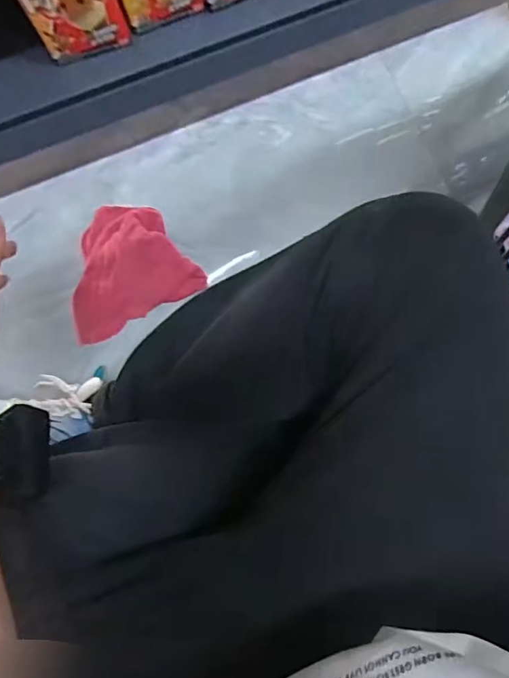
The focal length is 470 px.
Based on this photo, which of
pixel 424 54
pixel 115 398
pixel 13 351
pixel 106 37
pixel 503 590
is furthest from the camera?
pixel 424 54

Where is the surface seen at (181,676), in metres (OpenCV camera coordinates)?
(-0.057, 0.265, 0.349)

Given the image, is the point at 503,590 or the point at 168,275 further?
the point at 168,275

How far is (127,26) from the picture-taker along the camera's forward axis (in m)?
0.549

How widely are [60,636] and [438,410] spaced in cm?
33.7

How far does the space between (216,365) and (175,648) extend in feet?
0.775

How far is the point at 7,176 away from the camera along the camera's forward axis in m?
0.620

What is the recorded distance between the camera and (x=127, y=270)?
585 mm

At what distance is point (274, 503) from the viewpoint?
15.50 inches

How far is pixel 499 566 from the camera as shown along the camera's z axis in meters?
0.348

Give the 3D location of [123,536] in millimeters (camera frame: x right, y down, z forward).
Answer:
(-105, 163, 382)

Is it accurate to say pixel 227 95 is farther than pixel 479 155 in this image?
Yes

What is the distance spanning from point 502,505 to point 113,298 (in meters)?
0.477

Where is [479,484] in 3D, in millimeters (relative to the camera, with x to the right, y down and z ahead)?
(193, 126, 367)

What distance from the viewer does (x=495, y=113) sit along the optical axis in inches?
24.76

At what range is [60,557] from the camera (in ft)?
1.165

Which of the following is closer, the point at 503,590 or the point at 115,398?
the point at 503,590

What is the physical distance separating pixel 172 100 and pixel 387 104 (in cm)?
28.0

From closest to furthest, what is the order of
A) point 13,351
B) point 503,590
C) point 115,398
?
point 503,590 → point 115,398 → point 13,351

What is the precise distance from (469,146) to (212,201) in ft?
1.148

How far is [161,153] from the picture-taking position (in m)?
0.664

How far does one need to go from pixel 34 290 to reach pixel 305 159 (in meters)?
0.377

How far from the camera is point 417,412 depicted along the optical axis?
390 mm
